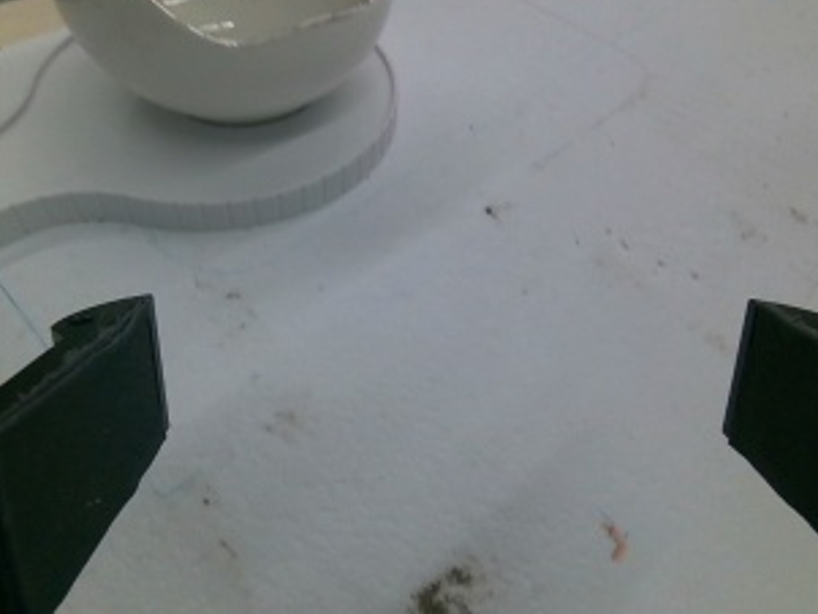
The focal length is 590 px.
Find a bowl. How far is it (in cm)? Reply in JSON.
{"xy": [216, 14], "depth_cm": 28.2}
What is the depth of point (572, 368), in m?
0.214
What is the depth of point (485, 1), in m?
0.373
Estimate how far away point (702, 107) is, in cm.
31.8
